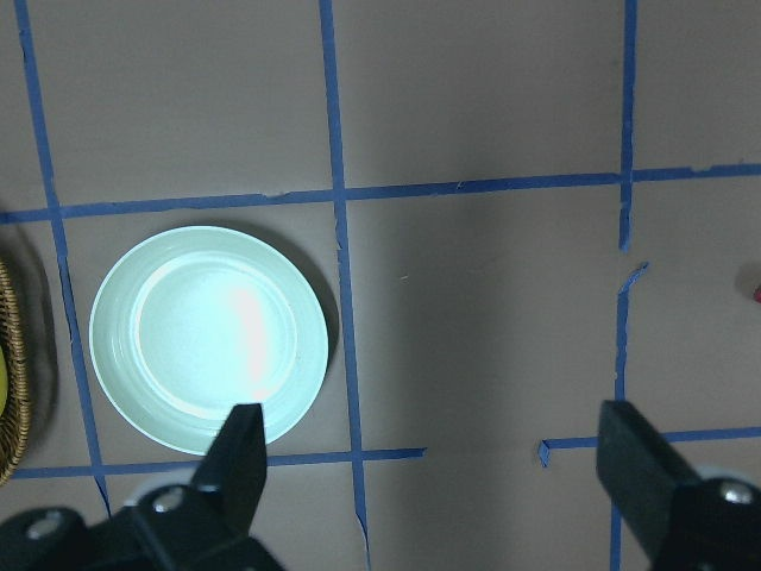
How much approach distance remains between the fingertips and the plate located at 207,324? Tell me briefly.
The approach depth from the fingertips to the plate located at 207,324 is about 0.31 m.
